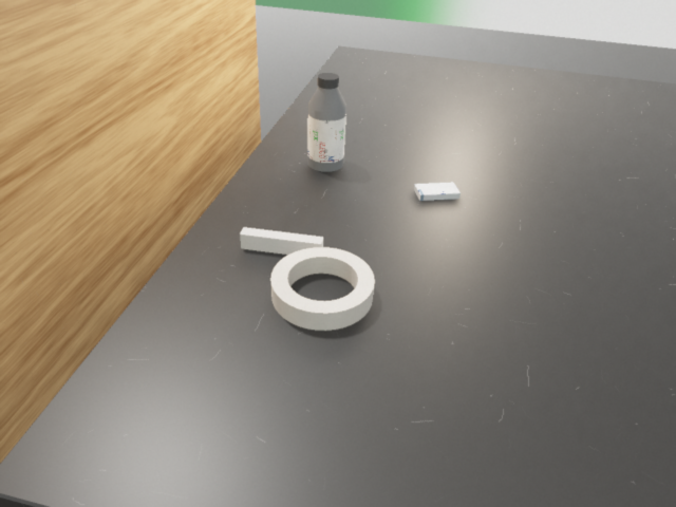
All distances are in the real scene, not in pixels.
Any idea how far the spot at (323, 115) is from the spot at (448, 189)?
Approx. 20.5 cm.
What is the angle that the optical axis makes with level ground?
Approx. 37 deg.
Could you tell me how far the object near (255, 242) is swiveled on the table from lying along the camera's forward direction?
Approx. 83 deg.
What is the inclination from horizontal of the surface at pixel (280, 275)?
Approx. 0 deg.
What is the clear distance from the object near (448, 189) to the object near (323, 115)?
Approx. 12.0 cm.
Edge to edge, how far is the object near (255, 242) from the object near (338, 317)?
Approx. 1.0 cm.
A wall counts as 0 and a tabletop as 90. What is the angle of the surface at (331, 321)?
Approx. 0 deg.
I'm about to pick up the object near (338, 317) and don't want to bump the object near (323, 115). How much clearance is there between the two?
Approx. 22.7 cm.
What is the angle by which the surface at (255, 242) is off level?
Approx. 90 deg.
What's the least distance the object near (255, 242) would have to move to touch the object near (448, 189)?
Approx. 18.4 cm.
